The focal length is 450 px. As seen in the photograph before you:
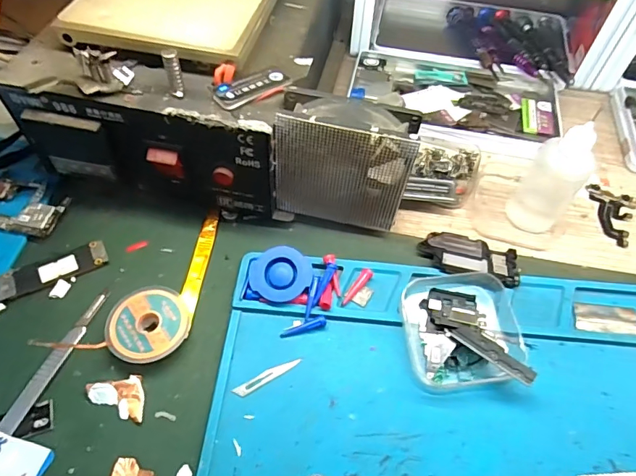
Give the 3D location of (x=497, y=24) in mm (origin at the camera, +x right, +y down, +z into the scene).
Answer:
(176, -210, 440)

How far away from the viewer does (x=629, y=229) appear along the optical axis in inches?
12.68

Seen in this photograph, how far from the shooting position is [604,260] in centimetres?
30.5

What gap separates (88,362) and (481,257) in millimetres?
245

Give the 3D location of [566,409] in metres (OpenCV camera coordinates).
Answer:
(0.136, 0.094, 0.246)

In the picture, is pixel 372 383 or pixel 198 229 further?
pixel 198 229

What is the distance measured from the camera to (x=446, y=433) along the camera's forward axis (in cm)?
23.7

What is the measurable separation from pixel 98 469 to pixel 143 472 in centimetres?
2.3

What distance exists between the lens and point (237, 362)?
0.831ft

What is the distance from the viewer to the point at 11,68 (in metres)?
0.257

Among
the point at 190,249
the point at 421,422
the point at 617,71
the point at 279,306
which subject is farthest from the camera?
the point at 617,71

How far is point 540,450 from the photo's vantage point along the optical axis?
233mm

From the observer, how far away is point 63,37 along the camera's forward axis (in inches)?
10.20

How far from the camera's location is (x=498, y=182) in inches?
13.41

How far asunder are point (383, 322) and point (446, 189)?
109mm

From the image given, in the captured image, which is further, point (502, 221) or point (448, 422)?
point (502, 221)

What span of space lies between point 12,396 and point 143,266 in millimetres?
97

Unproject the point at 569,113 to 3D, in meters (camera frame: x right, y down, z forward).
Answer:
(0.226, -0.111, 0.403)

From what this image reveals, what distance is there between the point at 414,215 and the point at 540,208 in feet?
0.271

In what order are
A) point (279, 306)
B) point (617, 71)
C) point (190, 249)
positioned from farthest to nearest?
point (617, 71)
point (190, 249)
point (279, 306)

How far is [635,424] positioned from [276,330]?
0.662ft

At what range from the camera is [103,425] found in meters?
0.235
